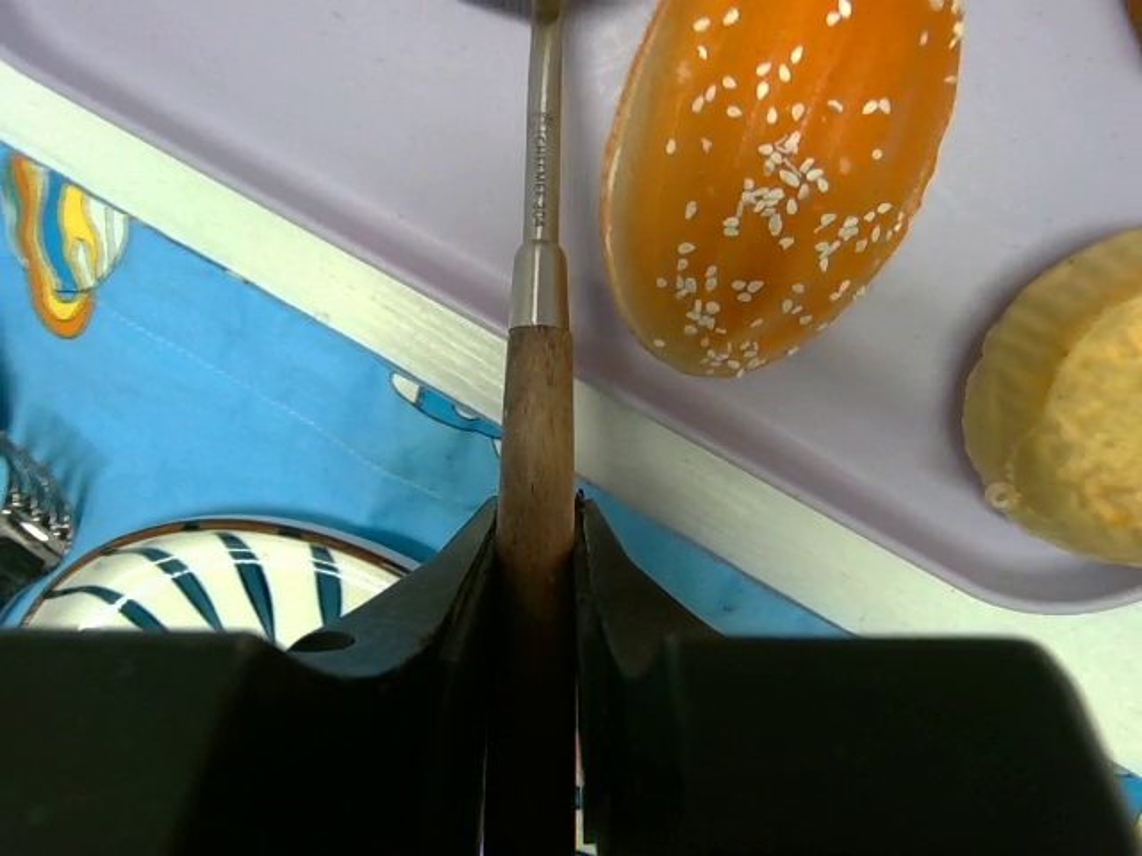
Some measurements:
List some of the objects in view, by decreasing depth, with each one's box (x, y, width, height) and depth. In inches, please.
- metal fork: [0, 432, 75, 140]; 8.0 in
- striped plate: [21, 519, 393, 128]; 7.5 in
- purple tray: [0, 0, 1142, 612]; 6.1 in
- yellow round pastry: [964, 230, 178, 335]; 4.6 in
- sesame seed bun: [601, 0, 361, 376]; 4.0 in

